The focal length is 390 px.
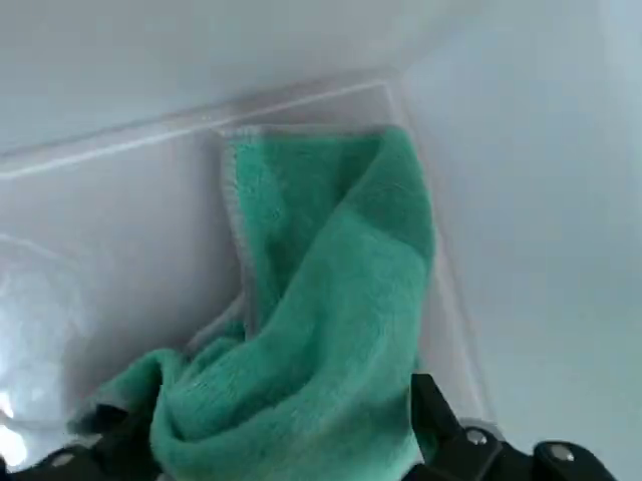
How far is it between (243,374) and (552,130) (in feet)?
0.703

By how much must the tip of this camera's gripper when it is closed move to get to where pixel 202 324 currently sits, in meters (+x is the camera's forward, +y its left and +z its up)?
(0.000, 0.040, 0.021)

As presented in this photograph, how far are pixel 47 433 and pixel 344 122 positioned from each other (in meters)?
0.168

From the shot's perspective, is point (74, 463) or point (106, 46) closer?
point (74, 463)

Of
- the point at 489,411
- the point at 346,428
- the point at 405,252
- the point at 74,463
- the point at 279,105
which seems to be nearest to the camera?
the point at 74,463

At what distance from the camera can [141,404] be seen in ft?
0.395

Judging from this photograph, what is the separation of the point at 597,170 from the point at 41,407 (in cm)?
30.5

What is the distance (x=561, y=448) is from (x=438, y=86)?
0.532 feet

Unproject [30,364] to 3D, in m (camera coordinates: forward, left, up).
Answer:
(0.137, 0.103, -0.043)

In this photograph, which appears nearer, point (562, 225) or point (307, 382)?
point (307, 382)

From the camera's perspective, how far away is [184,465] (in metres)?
0.104

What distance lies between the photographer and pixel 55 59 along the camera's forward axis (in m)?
0.136

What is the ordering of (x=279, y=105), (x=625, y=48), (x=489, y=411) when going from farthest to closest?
(x=625, y=48)
(x=489, y=411)
(x=279, y=105)

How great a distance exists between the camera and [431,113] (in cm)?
19.2

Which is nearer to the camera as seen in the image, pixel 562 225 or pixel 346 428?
pixel 346 428

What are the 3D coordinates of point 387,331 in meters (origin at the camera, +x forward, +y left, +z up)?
(0.122, -0.021, -0.028)

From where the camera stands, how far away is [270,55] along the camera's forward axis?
6.37 inches

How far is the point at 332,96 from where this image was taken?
172 millimetres

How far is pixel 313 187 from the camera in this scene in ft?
0.523

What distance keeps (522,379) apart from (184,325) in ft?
0.627

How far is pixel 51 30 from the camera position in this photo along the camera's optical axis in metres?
0.135

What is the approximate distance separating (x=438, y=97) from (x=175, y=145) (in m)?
0.127

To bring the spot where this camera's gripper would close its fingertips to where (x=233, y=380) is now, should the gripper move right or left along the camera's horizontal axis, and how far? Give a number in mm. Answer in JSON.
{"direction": "left", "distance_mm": 18}

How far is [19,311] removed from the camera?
13.4cm

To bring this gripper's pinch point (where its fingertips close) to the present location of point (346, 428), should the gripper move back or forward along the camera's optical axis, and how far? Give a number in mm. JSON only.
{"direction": "back", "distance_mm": 38}

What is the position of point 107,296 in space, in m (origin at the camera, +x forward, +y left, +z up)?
(0.144, 0.080, -0.020)

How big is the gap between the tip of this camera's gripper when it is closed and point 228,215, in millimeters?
72
